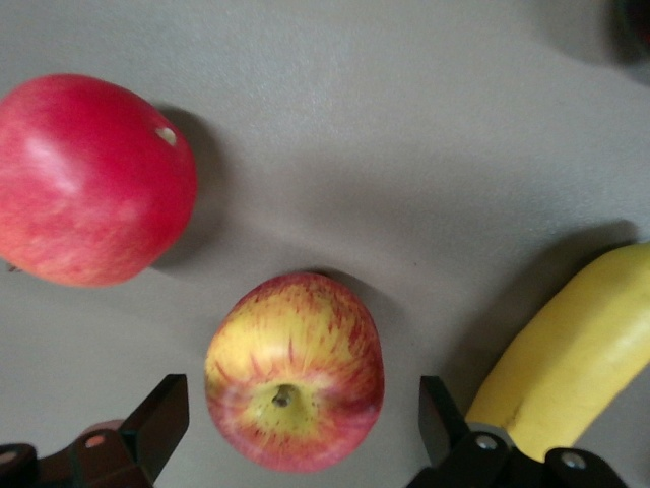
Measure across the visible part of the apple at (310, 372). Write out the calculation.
True span ≈ 6.7 cm
Endpoints: (205, 372), (383, 372)
Span in pixels = 383 - 205 = 178 px
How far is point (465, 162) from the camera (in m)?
0.174
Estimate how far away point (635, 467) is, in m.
0.203
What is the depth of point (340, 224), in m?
0.188
